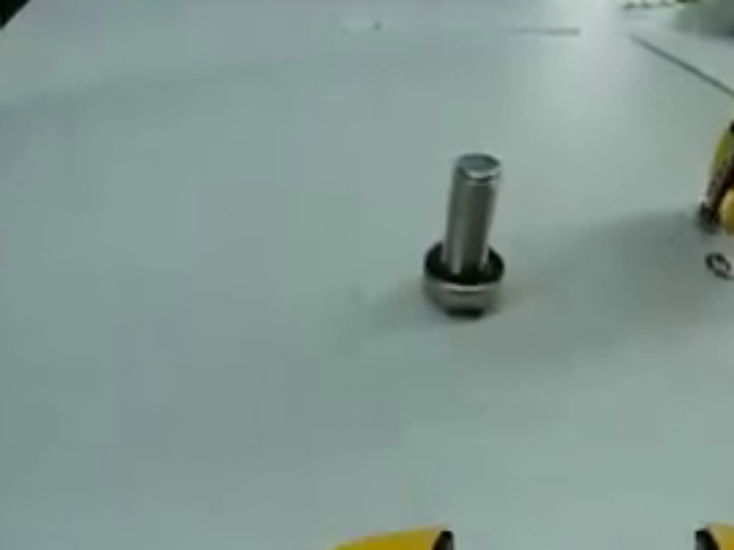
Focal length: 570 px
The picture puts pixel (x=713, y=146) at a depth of 40.0 cm.
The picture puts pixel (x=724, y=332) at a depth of 24.0 cm.
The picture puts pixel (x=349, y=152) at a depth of 36.0 cm.
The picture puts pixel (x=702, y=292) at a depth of 26.3 cm.
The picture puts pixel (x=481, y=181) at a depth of 21.5 cm.
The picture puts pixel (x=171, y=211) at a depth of 31.1 cm.
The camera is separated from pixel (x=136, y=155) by 36.0 cm.
